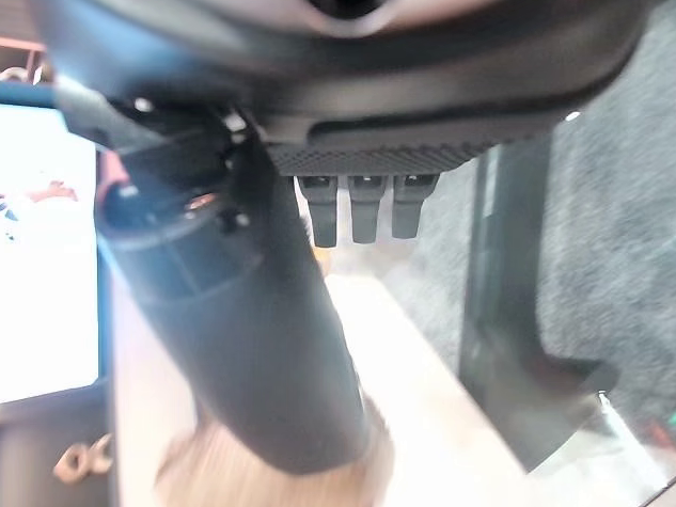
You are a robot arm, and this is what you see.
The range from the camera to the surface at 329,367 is 7.3 cm.
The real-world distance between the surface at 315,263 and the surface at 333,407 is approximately 3.8 cm.
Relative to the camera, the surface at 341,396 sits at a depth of 8.0 cm.
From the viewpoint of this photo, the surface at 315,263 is 7.0 cm away.
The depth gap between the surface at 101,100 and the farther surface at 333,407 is 3.3 cm.
